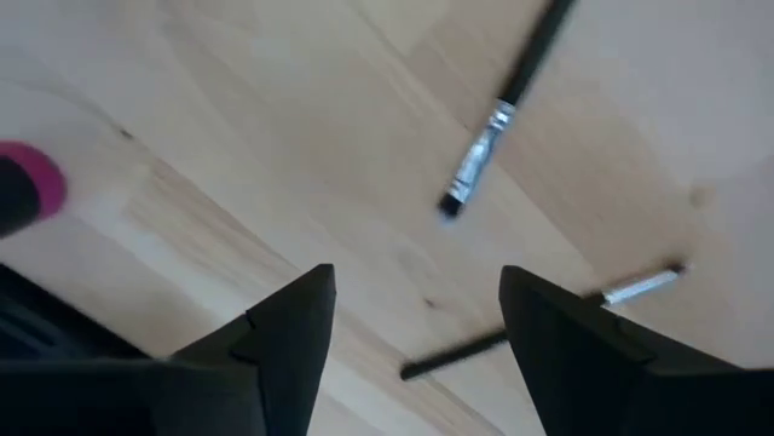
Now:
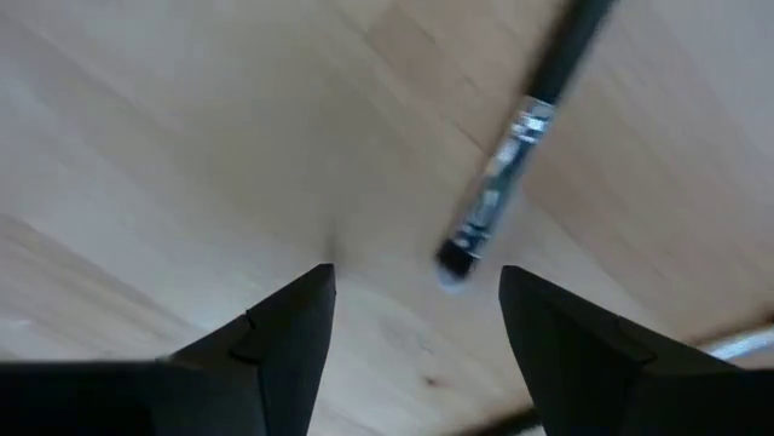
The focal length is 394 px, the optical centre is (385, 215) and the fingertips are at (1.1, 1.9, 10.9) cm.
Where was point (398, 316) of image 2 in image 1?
[407, 248]
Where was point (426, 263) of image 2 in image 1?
[430, 208]
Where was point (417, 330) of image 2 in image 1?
[422, 259]
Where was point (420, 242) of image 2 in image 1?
[424, 192]
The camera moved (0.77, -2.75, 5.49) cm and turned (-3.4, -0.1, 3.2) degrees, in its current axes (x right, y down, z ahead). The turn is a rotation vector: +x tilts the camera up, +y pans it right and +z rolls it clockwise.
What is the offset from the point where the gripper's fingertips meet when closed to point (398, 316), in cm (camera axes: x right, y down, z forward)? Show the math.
Same point in image 1: (407, 248)
Lens distortion: small
With the camera's turn undone = (407, 248) rotated by (3.4, 0.1, -3.2) degrees = (409, 223)
Disparity in y = 223 − 316 = -93 px
Pixels from centre = 223 − 215 = 8 px
Depth = (focal length × move down − pixels from centre × move ahead) / disparity = (394 × (-2.75) − 8 × 5.49) / (-93) = (-1083.5 − 43.92) / (-93) = -1127.42 / (-93) = 12.1 cm
Right of the camera = (x − centre x) × depth / focal length = (398 − 385) × 12.1 / 394 = 0.4 cm
Down from the camera = (y − centre y) × depth / focal length = (316 − 215) × 12.1 / 394 = 3.1 cm
Offset = (right, down, depth) − fingertips = (0.4, 3.1, 12.1) − (1.1, 1.9, 10.9) = (-0.7, 1.2, 1.2) cm
Between the fingers? maybe
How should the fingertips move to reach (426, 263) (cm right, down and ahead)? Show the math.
Same point in image 1: (430, 208)
Lens distortion: small
With the camera's turn undone = (430, 208) rotated by (3.4, 0.1, -3.2) degrees = (430, 182)
Disparity in y = 182 − 263 = -81 px
Pixels from centre = 182 − 215 = -33 px
Depth = (focal length × move down − pixels from centre × move ahead) / disparity = (394 × (-2.75) − (-33) × 5.49) / (-81) = (-1083.5 − (-181.17)) / (-81) = -902.33 / (-81) = 11.1 cm
Right of the camera = (x − centre x) × depth / focal length = (426 − 385) × 11.1 / 394 = 1.2 cm
Down from the camera = (y − centre y) × depth / focal length = (263 − 215) × 11.1 / 394 = 1.4 cm
Offset = (right, down, depth) − fingertips = (1.2, 1.4, 11.1) − (1.1, 1.9, 10.9) = (0.1, -0.5, 0.2) cm
Between the fingers? yes
